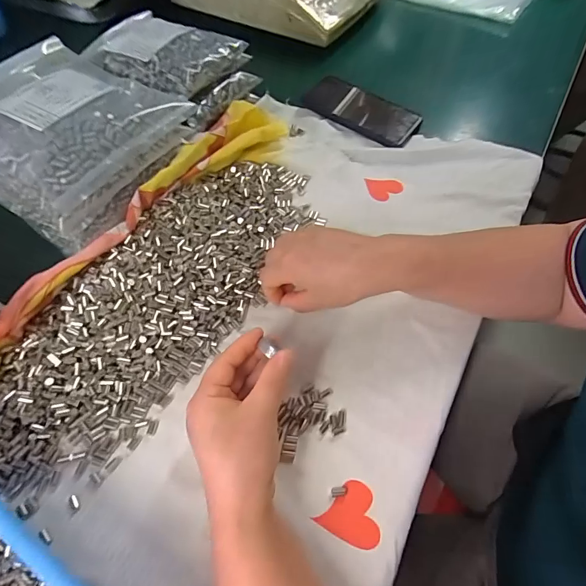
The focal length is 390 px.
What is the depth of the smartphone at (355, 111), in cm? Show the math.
Edge pixels: (311, 88), (412, 135)
True span parallel to the image plane ≈ 15.8 cm
Span in the image = √((412 - 311)² + (135 - 88)²) = 111 px
Depth = focal length · true span / span in the image = 390 · 15.8 / 111 = 55.5 cm
